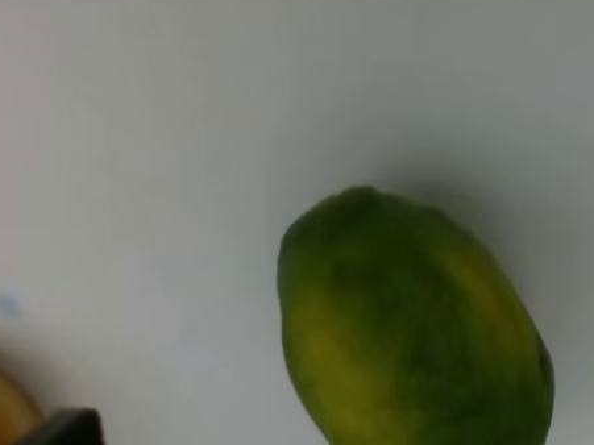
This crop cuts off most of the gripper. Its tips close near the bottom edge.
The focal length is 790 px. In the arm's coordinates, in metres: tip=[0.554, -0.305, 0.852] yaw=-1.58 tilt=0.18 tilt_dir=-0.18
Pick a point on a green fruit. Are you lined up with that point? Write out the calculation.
Green fruit: at (418, 358)
Where the gripper would land: (393, 303)
Error right in the image ≈ 0.005 m
Error up in the image ≈ -0.013 m
Image right, in the arm's axes = (cos(yaw), sin(yaw)) = (cos(-1.58), sin(-1.58)) = (-0.009, -1.000)
Image up, in the arm's axes = (-sin(yaw), cos(yaw)) = (1.000, -0.009)
Move = error right · image right + error up · image up = 0.005 · (-0.009, -1.000) + (-0.013) · (1.000, -0.009) = (-0.013, -0.005) m
New position = tip + move = (0.554, -0.305) + (-0.013, -0.005) = (0.541, -0.310) m
Length of the move = √((-0.013)² + (-0.005)²) = 0.014 m
Lined up (within 0.02 m)? 0.014 < 0.02, so yes
